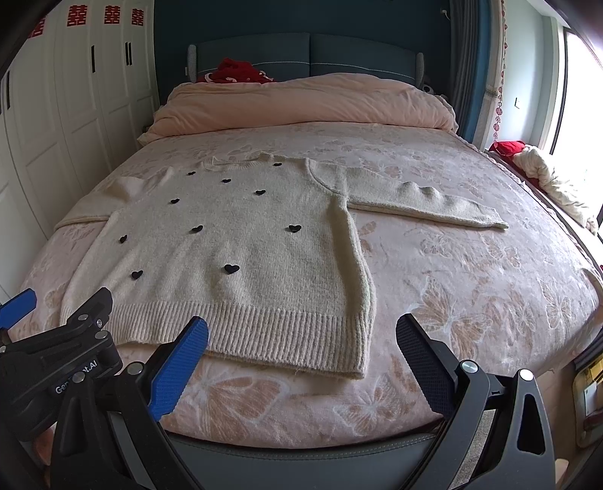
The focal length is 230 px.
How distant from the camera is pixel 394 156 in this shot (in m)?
0.660

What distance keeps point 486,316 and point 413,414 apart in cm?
17.2

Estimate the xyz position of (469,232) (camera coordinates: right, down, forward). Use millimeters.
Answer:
(327, -27, 374)

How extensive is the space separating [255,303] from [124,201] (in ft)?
1.499

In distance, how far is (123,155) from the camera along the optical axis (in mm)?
1263

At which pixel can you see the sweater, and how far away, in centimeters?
[233,257], 30.2 centimeters

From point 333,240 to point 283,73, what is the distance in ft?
5.463

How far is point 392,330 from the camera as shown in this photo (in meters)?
0.234

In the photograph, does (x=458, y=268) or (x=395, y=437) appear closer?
(x=395, y=437)

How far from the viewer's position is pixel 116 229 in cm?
35.4

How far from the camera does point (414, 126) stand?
1.071m

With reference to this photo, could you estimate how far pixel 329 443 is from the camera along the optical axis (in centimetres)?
15.5

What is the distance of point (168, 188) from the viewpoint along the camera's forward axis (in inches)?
18.33

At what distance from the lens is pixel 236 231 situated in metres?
0.345

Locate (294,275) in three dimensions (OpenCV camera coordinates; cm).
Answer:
(-0.8, 3.6, 28.2)

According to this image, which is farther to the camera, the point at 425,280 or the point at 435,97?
the point at 435,97

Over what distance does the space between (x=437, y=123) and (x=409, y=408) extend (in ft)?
4.787

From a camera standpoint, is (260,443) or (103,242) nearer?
(260,443)
